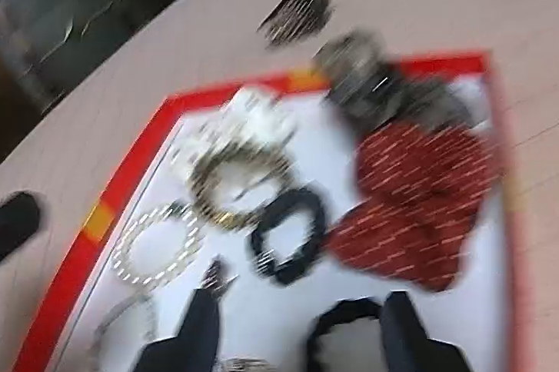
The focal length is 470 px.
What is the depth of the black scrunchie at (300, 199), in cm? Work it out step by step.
Real size ≈ 5.1 cm
Edge pixels: (267, 276), (314, 191)
Apparent size = √((314 - 267)² + (276 - 191)²) = 97 px
Depth = focal length × real size / apparent size = 470 × 5.1 / 97 = 24.7 cm
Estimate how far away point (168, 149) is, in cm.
38.2
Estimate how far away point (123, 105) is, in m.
0.497
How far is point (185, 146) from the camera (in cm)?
31.0
